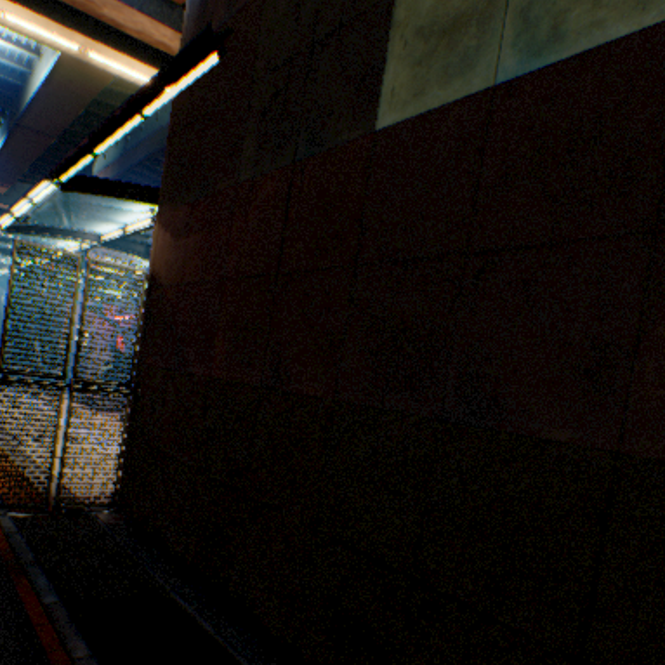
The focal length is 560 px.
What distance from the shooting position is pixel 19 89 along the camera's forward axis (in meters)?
28.2

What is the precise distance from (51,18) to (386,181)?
51.1 ft

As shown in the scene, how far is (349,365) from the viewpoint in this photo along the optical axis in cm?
617

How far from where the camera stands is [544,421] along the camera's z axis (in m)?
4.41

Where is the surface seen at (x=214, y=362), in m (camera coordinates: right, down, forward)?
(-1.86, 0.47, 8.52)

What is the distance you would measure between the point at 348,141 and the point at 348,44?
1.27 m

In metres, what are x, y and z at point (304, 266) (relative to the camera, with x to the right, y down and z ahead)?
(-0.38, -0.80, 7.13)

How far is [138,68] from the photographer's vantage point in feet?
61.6

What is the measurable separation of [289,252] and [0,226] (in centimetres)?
1380

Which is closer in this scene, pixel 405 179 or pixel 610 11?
pixel 610 11

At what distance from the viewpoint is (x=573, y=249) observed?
14.9 ft

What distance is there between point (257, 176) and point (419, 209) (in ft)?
11.2

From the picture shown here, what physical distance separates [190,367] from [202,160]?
12.0ft

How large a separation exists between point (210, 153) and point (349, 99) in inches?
141

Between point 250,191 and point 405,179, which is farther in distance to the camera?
point 250,191

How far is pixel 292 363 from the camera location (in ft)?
22.9

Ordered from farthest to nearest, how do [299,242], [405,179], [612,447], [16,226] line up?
[16,226] → [299,242] → [405,179] → [612,447]

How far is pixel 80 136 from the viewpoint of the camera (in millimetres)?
33367

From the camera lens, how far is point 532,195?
4.90 metres

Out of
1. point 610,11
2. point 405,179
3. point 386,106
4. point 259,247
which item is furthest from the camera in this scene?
point 259,247

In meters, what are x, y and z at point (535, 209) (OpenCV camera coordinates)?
(1.61, -0.97, 4.85)

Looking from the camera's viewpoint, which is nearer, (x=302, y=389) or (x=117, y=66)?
(x=302, y=389)

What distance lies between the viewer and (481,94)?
5.50m
